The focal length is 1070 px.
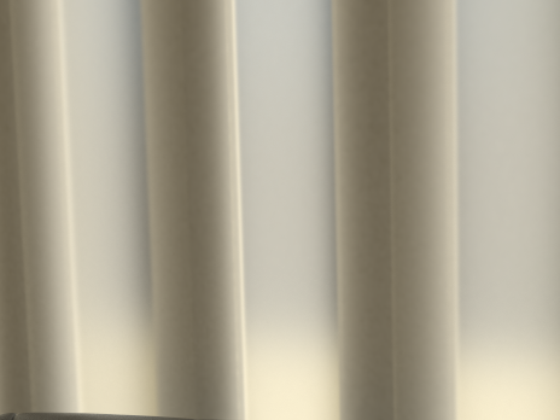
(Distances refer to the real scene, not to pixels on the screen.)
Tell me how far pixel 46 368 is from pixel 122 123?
2.40 feet

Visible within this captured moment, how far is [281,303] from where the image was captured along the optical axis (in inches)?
103

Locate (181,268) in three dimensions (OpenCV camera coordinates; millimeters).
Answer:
(-252, 150, 2732)

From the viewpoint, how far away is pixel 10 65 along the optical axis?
9.64 feet

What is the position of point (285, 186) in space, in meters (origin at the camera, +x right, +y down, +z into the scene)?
(0.01, -0.06, 2.58)

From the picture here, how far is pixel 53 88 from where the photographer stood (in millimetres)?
2876

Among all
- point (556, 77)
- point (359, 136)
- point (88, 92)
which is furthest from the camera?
point (88, 92)

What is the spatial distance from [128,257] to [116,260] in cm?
4

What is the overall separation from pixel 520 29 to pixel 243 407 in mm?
1134

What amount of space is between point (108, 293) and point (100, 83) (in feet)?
1.82

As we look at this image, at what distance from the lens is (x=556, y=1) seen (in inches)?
88.8

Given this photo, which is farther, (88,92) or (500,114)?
(88,92)

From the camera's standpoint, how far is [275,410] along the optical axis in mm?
2637

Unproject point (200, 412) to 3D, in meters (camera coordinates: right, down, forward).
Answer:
(-0.20, 0.52, 2.74)

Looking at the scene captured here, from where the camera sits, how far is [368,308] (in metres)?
2.50

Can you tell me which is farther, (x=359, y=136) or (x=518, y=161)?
(x=359, y=136)

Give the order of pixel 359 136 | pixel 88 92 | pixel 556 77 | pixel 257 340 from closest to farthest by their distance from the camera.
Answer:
pixel 556 77 → pixel 359 136 → pixel 257 340 → pixel 88 92

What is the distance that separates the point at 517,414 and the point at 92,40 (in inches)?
56.1

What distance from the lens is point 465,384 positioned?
2.41 metres

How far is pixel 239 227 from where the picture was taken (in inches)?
104

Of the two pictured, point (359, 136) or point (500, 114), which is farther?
point (359, 136)

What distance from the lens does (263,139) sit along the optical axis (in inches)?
102

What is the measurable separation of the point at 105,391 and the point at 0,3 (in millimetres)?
1094
